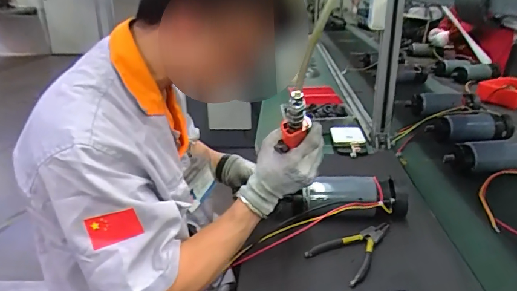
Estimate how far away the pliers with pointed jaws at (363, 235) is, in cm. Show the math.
Opposite edges: (389, 225), (350, 286)
Physical size ≈ 11.8 cm
Size in the image = sqrt((389 - 350)^2 + (286 - 225)^2) = 72 px
Focal length ≈ 400 px
Distance from the camera = focal length * physical size / size in the image = 400 * 11.8 / 72 = 65.6 cm
